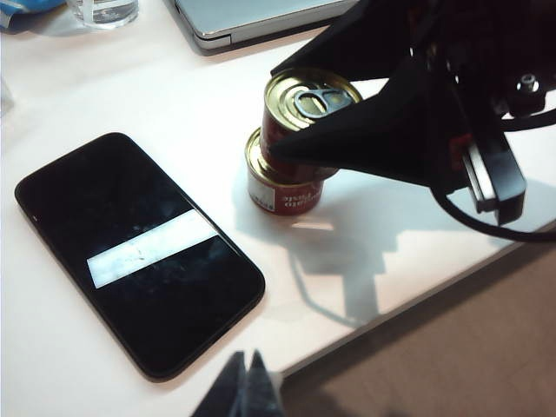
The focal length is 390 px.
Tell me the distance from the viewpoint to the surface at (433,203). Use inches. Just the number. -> 10.7
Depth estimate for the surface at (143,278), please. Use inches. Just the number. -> 8.8
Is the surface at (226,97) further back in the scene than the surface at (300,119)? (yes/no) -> Yes
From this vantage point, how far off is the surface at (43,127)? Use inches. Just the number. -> 11.5
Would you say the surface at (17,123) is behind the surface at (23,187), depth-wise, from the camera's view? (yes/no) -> Yes
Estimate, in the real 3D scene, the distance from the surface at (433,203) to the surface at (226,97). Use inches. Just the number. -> 7.1
